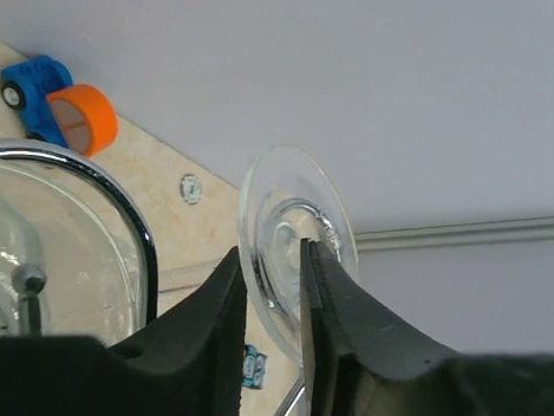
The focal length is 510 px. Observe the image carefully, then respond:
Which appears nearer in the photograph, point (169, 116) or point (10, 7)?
point (10, 7)

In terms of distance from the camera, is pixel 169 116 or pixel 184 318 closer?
pixel 184 318

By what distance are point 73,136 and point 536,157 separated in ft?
1.711

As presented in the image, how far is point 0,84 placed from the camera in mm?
440

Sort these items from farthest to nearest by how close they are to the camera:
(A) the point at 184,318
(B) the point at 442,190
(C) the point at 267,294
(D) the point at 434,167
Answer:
(B) the point at 442,190
(D) the point at 434,167
(C) the point at 267,294
(A) the point at 184,318

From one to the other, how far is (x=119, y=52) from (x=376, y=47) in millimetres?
230

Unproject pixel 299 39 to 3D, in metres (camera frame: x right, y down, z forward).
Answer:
(0.019, -0.143, 0.428)

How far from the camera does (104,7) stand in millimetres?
403

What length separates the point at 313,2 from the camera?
1.264ft

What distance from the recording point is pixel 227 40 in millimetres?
435

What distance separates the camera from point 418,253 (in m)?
0.902

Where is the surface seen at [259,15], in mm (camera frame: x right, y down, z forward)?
(-14, -154, 404)

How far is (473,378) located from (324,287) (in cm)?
7.4

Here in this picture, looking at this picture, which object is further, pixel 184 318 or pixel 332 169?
pixel 332 169

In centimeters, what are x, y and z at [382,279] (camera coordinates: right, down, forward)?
(18.8, 12.8, 92.2)

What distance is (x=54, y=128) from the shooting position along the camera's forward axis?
1.468ft

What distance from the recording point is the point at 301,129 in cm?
57.8

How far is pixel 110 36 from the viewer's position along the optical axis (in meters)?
0.436

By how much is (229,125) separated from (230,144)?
51mm

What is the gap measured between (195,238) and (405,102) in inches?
12.34

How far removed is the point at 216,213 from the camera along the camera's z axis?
70.9cm

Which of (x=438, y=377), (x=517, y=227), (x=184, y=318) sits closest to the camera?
(x=438, y=377)

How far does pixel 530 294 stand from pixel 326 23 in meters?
0.599
